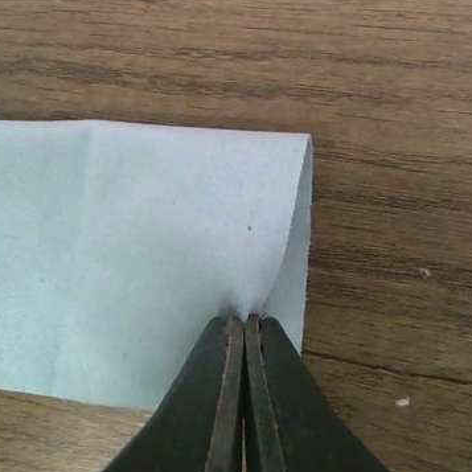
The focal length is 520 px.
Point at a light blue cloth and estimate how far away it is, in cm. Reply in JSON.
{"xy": [41, 258], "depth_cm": 12.4}
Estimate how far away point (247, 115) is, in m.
0.13
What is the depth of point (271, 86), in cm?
12.9
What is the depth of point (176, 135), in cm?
12.4
